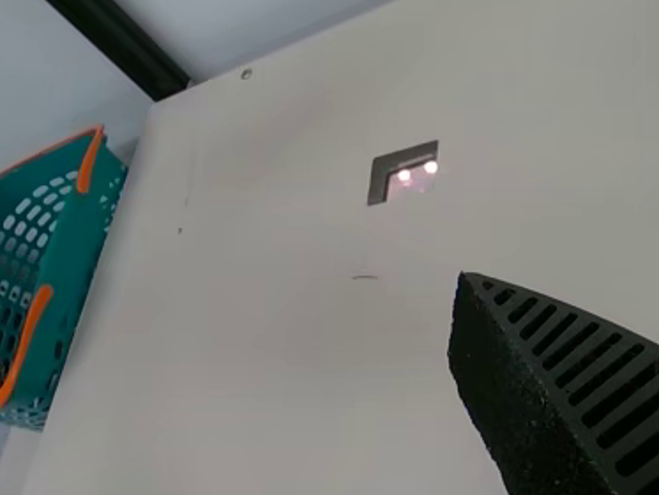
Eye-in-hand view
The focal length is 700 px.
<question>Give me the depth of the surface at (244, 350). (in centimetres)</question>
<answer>About 59.0 centimetres from the camera.</answer>
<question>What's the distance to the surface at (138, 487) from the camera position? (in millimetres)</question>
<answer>Close to 578 millimetres.</answer>
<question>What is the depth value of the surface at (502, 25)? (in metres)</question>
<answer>Estimated at 0.616 metres.</answer>
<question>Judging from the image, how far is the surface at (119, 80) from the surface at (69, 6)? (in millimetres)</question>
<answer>Straight line: 155 millimetres.</answer>
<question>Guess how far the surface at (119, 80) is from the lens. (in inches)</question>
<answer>The depth is 37.0 inches.</answer>
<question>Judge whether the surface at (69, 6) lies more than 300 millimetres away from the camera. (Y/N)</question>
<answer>Y</answer>
